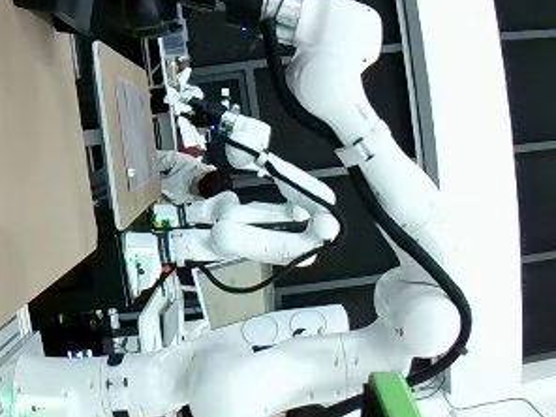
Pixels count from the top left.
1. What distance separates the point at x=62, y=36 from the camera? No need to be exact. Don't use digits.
one hundred twelve centimetres
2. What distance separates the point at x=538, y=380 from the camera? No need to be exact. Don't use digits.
four hundred seventy-seven centimetres
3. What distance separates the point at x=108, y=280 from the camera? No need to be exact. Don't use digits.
two hundred two centimetres
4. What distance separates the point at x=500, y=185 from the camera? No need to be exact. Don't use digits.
four hundred sixty-three centimetres
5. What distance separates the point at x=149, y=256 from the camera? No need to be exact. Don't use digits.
two hundred twenty-five centimetres
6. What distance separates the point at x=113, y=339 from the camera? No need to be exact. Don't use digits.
two hundred seventeen centimetres
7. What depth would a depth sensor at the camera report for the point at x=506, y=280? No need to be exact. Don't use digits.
four hundred seventy-one centimetres
